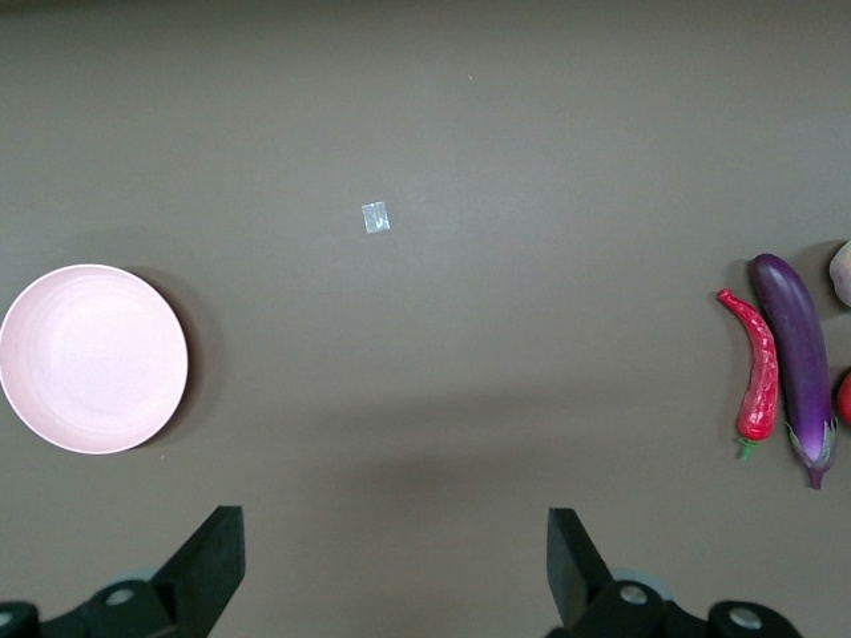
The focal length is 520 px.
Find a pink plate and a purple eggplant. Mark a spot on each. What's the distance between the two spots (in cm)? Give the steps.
Pink plate: at (93, 344), depth: about 54.7 cm
Purple eggplant: at (781, 291), depth: about 50.3 cm
Gap across the image: about 70.8 cm
Depth gap = 54.7 - 50.3 = 4.4 cm
Straight-line distance = sqrt(gap across the image^2 + depth gap^2) = sqrt(70.8^2 + 4.4^2) = 70.9 cm
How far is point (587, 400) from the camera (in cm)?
54.5
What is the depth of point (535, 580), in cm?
55.8
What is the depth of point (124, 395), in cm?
54.9
